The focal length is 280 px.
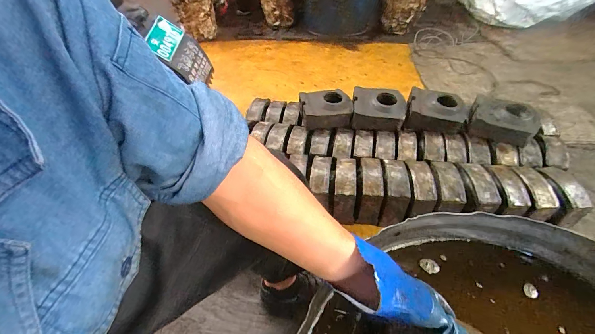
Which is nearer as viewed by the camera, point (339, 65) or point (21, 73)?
point (21, 73)

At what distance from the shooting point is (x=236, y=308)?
0.770 metres

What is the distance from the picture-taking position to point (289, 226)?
0.310m

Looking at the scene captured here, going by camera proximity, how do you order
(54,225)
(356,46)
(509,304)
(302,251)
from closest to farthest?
(54,225)
(302,251)
(509,304)
(356,46)

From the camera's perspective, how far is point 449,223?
489mm

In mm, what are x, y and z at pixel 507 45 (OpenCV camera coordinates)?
(1544, -891, 2041)

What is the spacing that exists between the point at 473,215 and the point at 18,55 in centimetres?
57.3

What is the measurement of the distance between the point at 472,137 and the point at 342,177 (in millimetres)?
496

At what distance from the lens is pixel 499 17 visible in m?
2.096

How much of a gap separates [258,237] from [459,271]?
15.29 inches

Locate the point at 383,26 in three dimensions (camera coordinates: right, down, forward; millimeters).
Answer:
(656, -1079, 2131)

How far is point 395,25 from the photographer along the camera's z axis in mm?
2091

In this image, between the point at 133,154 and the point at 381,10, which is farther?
the point at 381,10

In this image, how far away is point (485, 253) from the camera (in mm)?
506

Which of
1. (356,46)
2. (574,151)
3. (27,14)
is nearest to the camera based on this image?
(27,14)

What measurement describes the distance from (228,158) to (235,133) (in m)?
0.026

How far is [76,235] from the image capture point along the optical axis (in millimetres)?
206

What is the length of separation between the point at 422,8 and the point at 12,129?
2.346 metres

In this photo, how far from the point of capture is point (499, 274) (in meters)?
0.486

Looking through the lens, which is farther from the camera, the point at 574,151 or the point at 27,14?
the point at 574,151

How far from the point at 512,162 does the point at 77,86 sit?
1133 millimetres

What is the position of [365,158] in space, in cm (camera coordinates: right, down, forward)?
(22.9, -2.8, 94.0)

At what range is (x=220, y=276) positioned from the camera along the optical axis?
1.273ft
